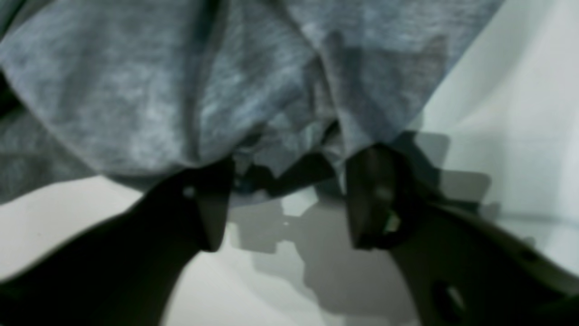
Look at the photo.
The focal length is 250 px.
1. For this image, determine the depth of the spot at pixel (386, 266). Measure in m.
approximately 0.142m
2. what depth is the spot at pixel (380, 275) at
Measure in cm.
approximately 14.5cm
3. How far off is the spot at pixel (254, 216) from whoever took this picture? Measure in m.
approximately 0.149m
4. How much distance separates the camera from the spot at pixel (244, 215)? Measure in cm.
approximately 15.0cm
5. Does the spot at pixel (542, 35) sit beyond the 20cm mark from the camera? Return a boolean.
false
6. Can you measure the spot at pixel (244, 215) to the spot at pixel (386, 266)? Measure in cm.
approximately 8.9cm
